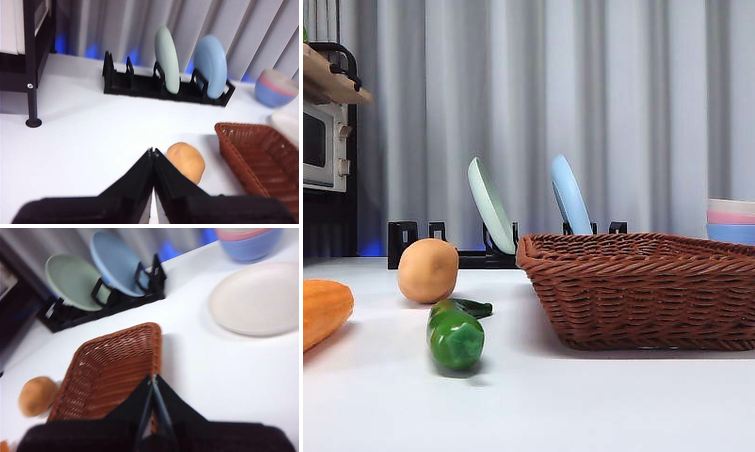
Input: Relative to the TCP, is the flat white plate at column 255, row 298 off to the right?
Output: yes
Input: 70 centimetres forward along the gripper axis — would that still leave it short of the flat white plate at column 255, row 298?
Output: no
